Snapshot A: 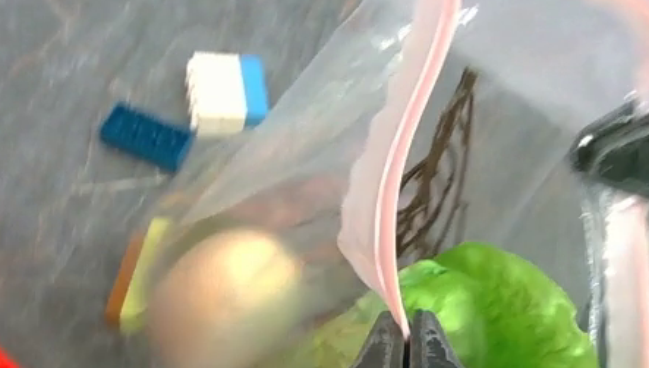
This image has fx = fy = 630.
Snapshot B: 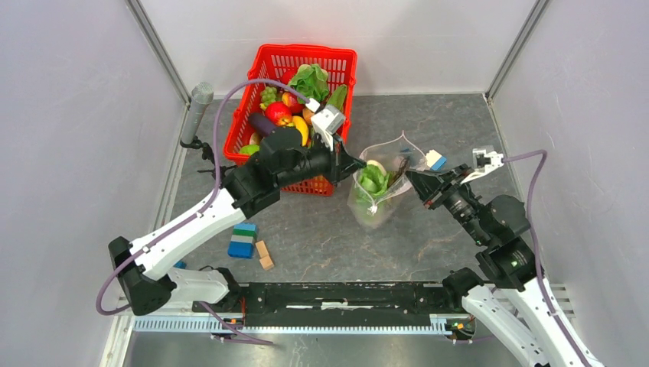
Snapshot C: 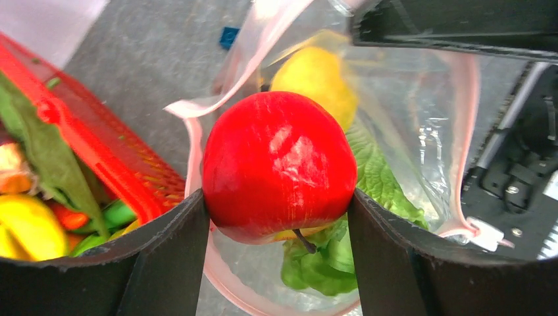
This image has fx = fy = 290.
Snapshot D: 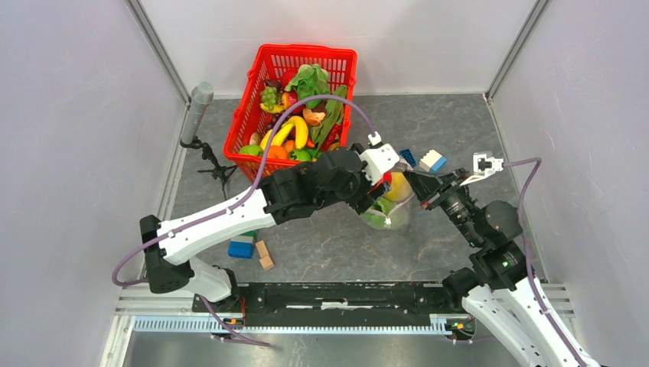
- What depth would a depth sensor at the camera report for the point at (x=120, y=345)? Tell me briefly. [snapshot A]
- Depth: 46.1 cm.
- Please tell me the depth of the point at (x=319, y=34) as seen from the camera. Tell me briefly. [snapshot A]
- 67.7 cm.
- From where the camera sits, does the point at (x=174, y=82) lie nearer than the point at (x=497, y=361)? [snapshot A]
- No
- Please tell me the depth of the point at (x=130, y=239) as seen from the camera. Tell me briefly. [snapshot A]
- 50.5 cm.
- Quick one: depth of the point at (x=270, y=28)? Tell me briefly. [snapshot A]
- Close to 66.2 cm.
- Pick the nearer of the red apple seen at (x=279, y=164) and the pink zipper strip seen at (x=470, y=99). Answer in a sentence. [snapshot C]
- The red apple is nearer the lens.
